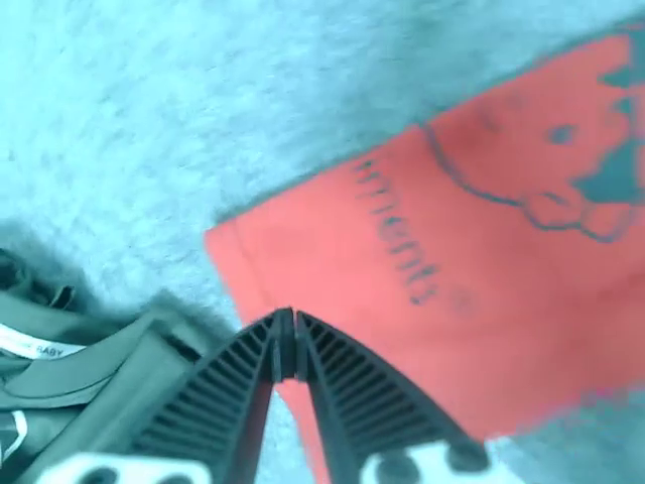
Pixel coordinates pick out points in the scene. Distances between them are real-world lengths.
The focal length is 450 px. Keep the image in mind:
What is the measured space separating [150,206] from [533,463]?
22.5 cm

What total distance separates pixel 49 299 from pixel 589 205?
0.895 feet

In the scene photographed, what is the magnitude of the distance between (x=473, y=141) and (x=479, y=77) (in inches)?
1.11

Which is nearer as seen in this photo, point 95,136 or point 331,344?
point 331,344

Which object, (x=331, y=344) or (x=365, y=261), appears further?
(x=365, y=261)

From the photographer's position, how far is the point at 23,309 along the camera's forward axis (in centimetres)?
22.2

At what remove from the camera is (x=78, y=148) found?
0.24 metres

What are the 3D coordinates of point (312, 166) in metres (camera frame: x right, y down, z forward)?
(-0.004, -0.037, 0.220)

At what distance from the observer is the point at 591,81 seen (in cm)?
19.6

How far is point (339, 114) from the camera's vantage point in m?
0.21

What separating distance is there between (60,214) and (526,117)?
23.7 centimetres

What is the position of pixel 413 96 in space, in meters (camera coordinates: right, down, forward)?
(0.042, -0.067, 0.209)

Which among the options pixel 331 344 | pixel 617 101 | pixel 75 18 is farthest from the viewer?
pixel 75 18

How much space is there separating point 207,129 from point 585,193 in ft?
0.58

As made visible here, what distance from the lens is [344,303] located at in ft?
0.73

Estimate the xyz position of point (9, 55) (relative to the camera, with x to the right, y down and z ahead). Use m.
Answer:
(-0.166, -0.100, 0.242)

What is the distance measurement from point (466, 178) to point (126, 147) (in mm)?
169

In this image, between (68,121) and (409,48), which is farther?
(68,121)

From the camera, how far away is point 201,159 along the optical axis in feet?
0.75

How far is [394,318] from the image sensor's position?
21.9cm

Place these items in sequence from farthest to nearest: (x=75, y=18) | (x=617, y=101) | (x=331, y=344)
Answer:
(x=75, y=18) → (x=617, y=101) → (x=331, y=344)

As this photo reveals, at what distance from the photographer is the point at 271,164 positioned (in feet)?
0.73

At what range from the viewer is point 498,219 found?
208 millimetres
